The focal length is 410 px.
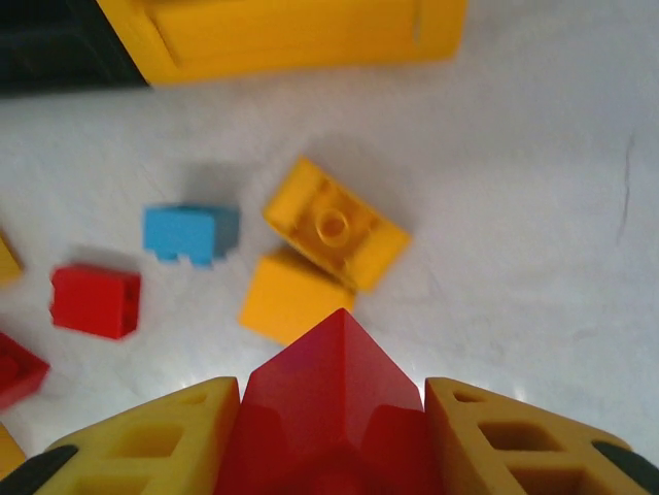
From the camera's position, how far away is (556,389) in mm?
185

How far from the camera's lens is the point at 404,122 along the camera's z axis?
177 mm

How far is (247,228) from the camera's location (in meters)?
0.195

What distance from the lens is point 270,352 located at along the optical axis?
0.204 meters

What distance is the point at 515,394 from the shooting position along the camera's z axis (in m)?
0.189

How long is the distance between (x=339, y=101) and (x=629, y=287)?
0.150m

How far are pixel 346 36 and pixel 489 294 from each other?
0.124 meters

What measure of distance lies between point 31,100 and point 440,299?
22.4 centimetres

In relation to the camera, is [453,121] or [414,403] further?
[453,121]

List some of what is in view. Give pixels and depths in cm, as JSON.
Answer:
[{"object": "light blue brick", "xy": [191, 232], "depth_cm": 16.6}, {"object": "small red plastic lego brick", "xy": [330, 376], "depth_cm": 7.7}]

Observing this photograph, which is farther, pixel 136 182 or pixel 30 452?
pixel 30 452

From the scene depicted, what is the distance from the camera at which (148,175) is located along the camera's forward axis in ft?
0.651

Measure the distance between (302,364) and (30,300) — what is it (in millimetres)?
205

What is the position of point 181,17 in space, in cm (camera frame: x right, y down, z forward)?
(-5.0, -8.0, 13.9)

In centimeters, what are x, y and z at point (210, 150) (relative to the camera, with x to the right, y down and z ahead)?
(-5.4, -4.7, 19.2)

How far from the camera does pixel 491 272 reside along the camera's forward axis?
0.595 ft

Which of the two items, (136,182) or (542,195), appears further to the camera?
(136,182)

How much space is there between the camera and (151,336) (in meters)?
0.213
